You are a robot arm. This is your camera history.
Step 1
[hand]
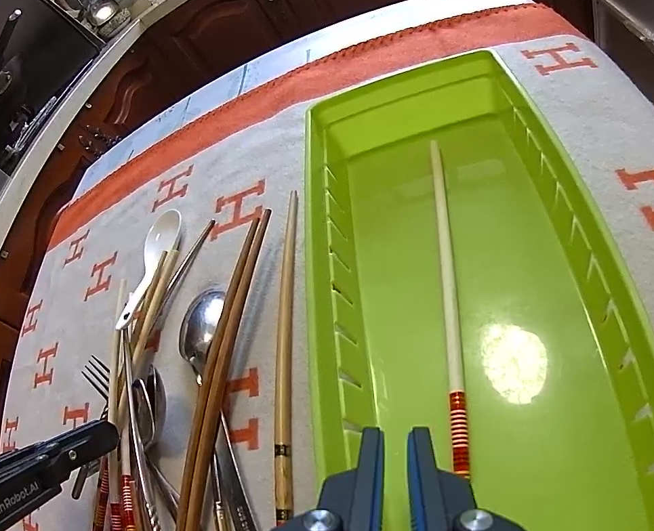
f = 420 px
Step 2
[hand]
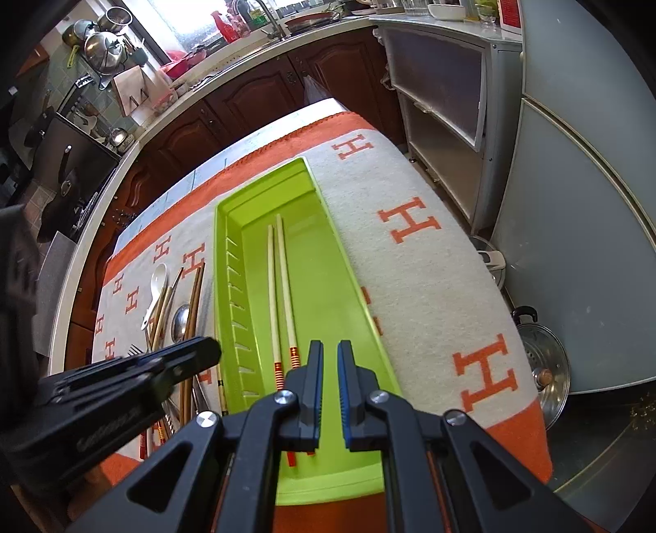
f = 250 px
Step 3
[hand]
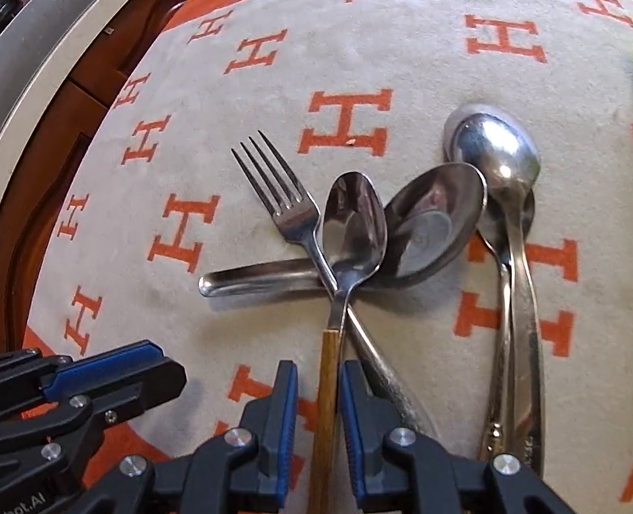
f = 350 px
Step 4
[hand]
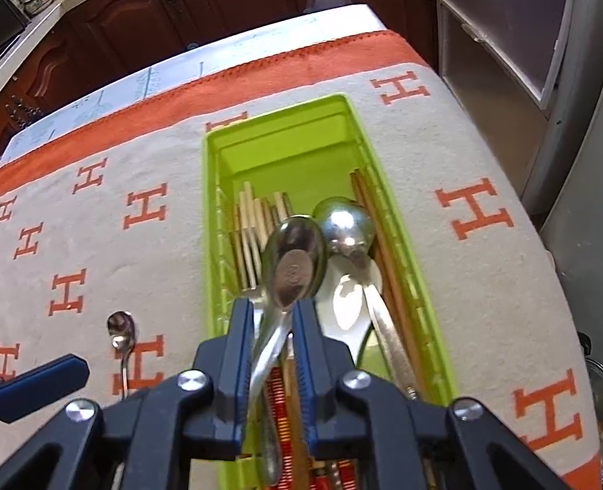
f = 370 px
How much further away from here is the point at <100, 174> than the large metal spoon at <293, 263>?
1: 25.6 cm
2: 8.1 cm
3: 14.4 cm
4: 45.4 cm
3: 14.4 cm
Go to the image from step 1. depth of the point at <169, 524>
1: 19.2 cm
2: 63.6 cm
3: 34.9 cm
1: 19.2 cm
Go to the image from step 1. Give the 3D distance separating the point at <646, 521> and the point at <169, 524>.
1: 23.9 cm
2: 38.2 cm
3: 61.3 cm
1: 23.9 cm
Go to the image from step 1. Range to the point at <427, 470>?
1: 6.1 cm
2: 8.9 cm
2: 8.9 cm
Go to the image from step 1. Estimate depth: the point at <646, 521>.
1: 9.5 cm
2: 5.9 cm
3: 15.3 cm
1: 9.5 cm
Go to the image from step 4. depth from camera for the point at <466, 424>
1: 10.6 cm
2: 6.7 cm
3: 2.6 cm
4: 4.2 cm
2: 6.7 cm
